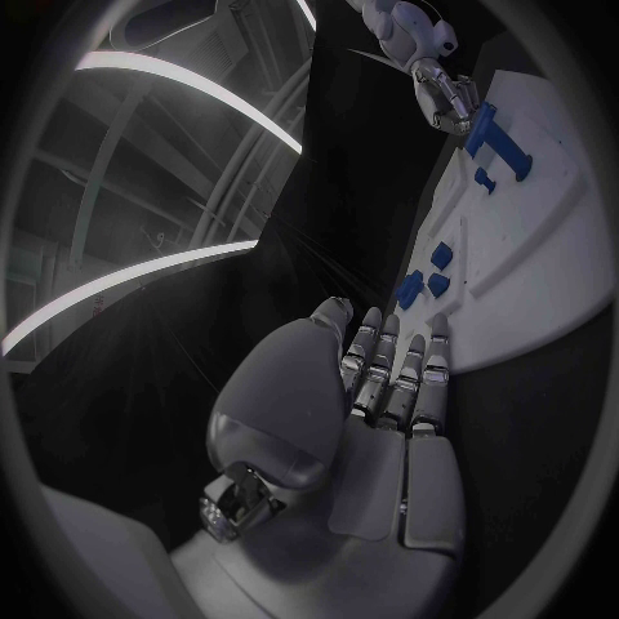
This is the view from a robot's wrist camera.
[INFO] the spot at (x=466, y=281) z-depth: 9.9 centimetres
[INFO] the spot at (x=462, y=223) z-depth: 11.9 centimetres
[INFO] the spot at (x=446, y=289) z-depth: 11.3 centimetres
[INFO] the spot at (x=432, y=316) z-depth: 12.0 centimetres
